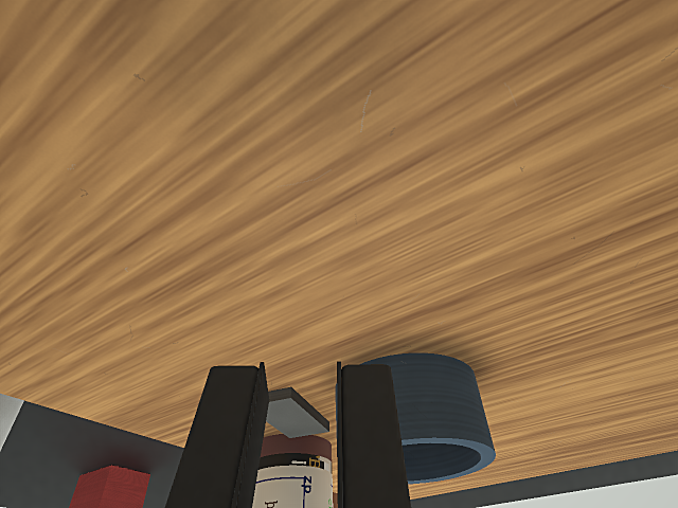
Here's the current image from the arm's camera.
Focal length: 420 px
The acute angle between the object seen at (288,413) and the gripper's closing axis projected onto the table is 70°.
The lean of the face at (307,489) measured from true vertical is 0°.
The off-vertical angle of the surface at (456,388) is 0°.
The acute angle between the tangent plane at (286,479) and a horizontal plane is 90°.
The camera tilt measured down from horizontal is 42°.
